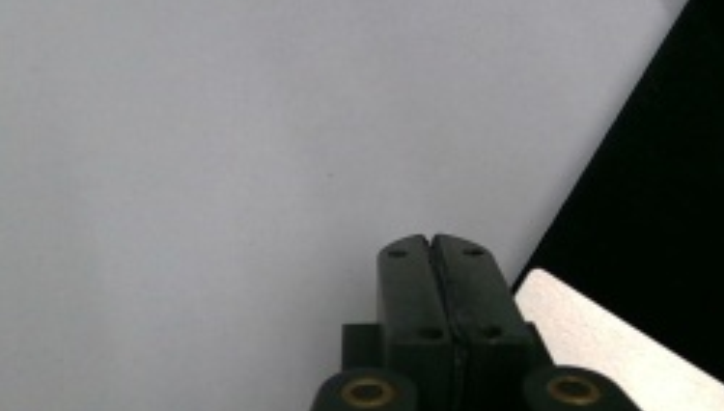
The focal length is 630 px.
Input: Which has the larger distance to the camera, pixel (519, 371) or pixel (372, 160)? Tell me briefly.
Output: It would be pixel (372, 160).
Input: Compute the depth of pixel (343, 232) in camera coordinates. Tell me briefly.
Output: It's roughly 11.9 cm from the lens.
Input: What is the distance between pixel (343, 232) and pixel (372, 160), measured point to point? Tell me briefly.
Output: Around 1.6 cm, point to point.
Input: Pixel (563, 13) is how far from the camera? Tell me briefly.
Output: 14.0 cm or so.
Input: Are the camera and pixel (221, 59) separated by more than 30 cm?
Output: no
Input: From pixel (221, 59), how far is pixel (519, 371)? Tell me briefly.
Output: It's about 9.0 cm.
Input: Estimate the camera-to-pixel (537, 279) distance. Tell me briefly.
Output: It's 11.7 cm away.
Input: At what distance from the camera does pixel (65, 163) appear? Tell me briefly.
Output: Depth: 12.2 cm.
